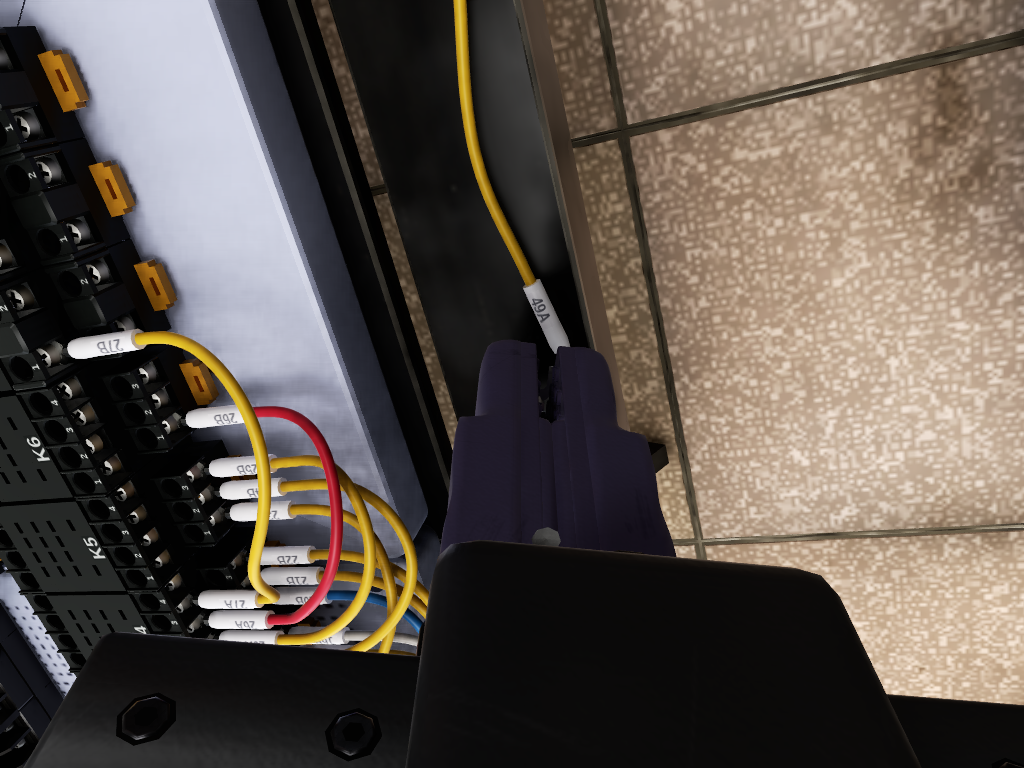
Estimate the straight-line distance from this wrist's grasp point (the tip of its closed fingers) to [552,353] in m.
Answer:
0.018

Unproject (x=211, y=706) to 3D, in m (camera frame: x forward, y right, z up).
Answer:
(0.065, -0.027, -0.029)

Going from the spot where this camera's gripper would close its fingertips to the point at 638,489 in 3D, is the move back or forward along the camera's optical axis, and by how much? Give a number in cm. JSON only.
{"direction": "back", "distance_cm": 4.5}

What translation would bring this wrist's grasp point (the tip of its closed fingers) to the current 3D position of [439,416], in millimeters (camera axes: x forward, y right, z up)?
(38, -25, -5)

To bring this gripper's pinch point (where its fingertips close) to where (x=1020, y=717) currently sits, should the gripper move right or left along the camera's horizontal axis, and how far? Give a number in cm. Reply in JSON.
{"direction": "right", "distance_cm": 4.5}

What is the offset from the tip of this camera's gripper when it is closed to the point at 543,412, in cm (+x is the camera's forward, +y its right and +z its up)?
(0.0, 0.1, -0.3)

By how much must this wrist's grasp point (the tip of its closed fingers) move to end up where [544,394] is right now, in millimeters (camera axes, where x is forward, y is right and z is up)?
(0, 1, 1)

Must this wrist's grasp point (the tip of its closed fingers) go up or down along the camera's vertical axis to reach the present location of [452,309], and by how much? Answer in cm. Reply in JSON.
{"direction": "up", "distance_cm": 2.1}

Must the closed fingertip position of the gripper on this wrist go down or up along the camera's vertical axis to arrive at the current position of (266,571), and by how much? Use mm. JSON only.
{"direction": "down", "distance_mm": 45}

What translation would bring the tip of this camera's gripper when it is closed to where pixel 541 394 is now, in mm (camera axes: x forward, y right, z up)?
(0, 1, 1)

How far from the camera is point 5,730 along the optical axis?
0.247 m

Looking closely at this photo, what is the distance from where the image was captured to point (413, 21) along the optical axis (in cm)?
14.7

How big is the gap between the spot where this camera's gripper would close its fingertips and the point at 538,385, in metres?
0.019

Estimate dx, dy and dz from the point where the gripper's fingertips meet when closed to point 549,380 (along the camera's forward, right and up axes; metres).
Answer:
(0.000, 0.002, 0.004)

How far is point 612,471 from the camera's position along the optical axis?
4.53 inches

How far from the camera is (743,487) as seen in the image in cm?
68.8

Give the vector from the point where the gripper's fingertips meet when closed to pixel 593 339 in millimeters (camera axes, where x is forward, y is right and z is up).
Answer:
(12, 13, 14)
